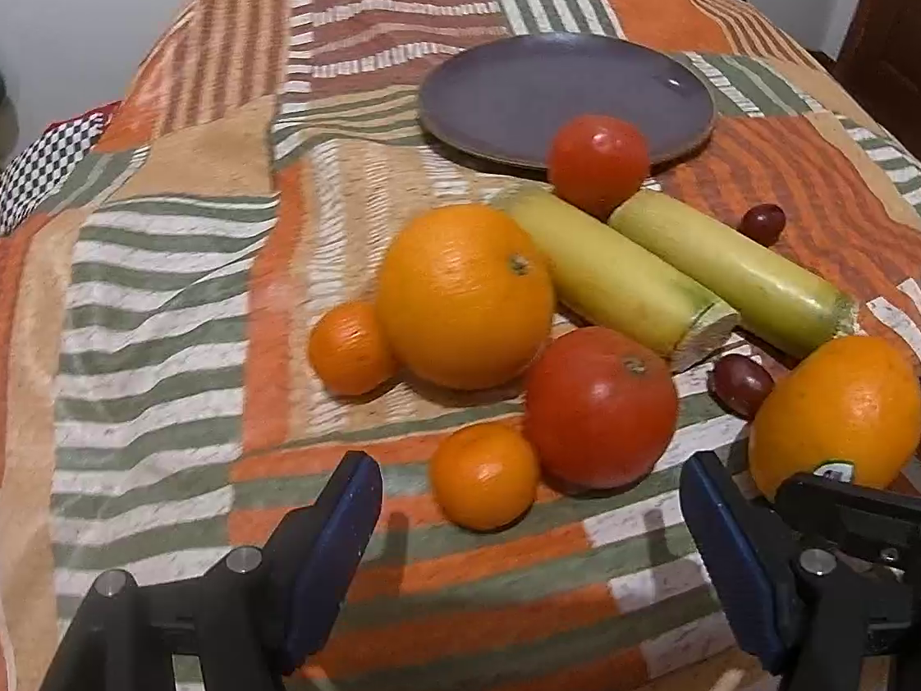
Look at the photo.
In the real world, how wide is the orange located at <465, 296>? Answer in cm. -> 6.1 centimeters
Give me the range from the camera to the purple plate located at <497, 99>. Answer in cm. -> 30.6 centimeters
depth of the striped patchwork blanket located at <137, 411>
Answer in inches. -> 6.8 inches
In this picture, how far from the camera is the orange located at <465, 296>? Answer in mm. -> 158 millimeters
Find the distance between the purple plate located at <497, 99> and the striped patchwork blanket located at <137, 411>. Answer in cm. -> 27.7 centimeters
